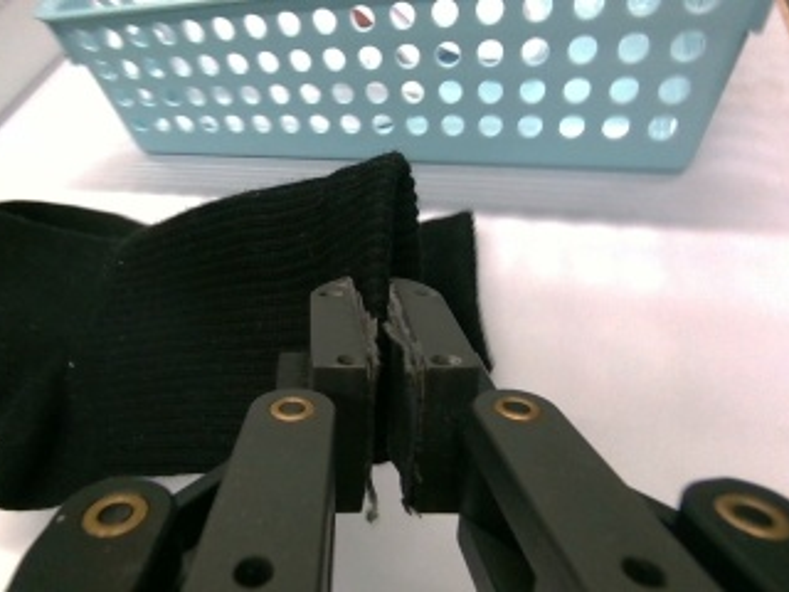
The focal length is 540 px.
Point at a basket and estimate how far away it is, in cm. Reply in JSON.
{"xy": [536, 82], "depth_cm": 19.1}
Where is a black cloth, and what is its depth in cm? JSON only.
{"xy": [85, 326], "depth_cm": 19.6}
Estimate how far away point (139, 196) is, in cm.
27.8
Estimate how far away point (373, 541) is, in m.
0.146
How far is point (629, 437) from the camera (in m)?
0.148
